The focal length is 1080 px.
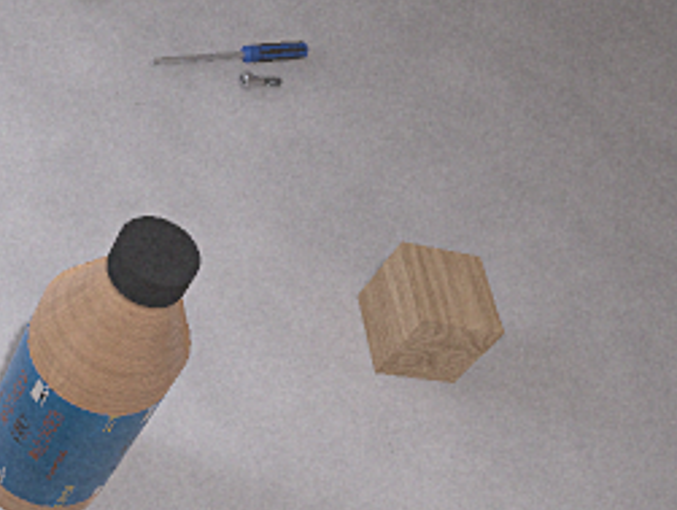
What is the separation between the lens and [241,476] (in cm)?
51.4

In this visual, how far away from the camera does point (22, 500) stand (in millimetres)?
438

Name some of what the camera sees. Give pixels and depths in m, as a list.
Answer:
- bottle (87, 373): 0.377 m
- screwdriver (246, 55): 0.707 m
- block (430, 314): 0.567 m

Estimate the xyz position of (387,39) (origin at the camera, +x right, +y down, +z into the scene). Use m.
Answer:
(0.036, -0.161, 0.814)

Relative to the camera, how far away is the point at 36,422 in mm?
403

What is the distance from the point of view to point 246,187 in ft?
2.103

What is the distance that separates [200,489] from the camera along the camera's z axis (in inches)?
19.63

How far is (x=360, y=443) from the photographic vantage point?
1.840 feet

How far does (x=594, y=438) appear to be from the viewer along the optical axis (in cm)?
64.9

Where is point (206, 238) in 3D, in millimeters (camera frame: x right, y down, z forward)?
(-73, -9, 600)

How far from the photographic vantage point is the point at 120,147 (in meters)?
0.612
